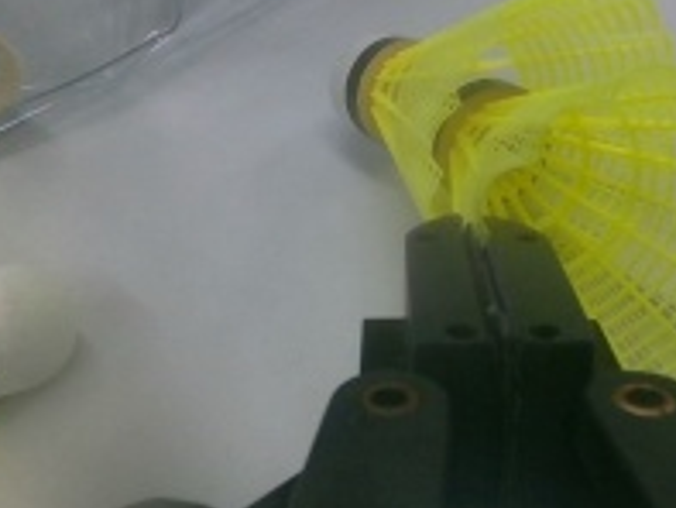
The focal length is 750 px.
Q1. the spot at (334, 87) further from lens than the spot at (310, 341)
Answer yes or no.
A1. yes

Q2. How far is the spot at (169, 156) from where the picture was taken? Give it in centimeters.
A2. roughly 21.1 cm

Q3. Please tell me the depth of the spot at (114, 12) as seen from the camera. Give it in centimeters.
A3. roughly 26.8 cm

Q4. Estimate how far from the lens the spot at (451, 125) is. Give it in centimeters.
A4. roughly 13.9 cm

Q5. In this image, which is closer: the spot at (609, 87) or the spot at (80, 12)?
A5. the spot at (609, 87)

